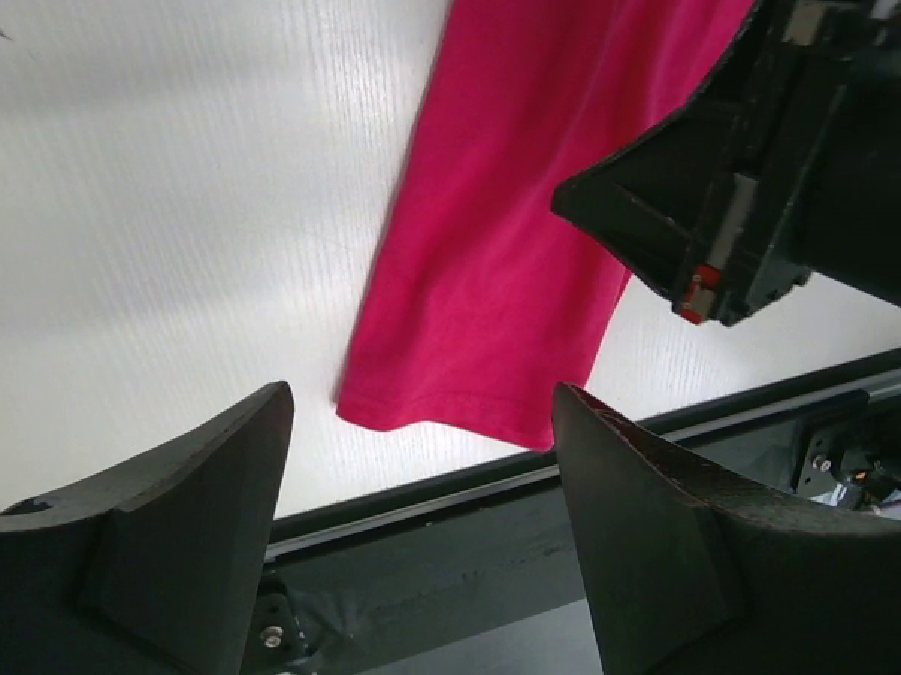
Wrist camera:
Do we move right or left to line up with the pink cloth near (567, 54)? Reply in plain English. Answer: With respect to the fingers, the pink cloth near (567, 54) is located on the right.
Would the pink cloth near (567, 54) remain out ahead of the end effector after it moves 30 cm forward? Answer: no
